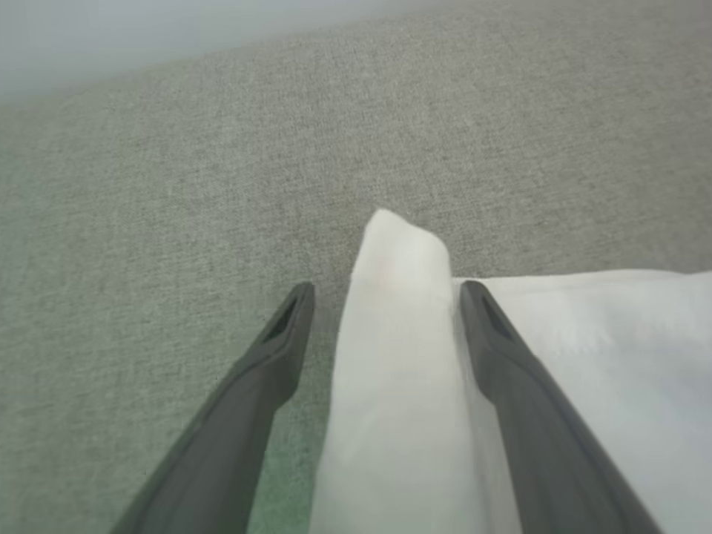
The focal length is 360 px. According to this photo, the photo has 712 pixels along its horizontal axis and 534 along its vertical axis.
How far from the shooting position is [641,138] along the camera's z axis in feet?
0.36

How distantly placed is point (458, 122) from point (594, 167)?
4.7 cm

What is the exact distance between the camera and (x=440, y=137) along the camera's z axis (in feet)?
0.41

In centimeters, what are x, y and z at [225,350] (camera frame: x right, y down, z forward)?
(-3.7, 2.4, 10.4)

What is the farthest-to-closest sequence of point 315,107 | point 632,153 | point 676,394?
point 315,107 → point 632,153 → point 676,394

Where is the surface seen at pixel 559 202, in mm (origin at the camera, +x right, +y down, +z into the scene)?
(64, -20, 108)

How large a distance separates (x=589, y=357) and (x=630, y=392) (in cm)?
1.3

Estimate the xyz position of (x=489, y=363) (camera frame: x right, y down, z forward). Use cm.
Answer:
(3.1, 2.2, 7.9)

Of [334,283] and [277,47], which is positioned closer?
[334,283]

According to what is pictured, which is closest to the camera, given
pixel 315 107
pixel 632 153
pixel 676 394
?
pixel 676 394

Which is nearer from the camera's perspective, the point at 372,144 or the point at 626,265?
the point at 626,265

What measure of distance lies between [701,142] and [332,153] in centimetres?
12.2

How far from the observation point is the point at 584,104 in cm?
12.1

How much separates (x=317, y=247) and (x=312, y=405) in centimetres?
4.7

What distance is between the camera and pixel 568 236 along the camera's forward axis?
103 mm

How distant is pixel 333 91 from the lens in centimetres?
14.0

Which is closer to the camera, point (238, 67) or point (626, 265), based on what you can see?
point (626, 265)

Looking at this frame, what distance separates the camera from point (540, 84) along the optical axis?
128 mm

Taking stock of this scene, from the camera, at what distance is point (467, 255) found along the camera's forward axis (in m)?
0.11

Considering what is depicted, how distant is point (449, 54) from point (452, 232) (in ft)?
0.26

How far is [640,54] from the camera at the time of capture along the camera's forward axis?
0.12m

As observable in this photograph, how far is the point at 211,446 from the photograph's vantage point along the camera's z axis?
0.204 ft

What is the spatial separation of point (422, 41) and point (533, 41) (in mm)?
44
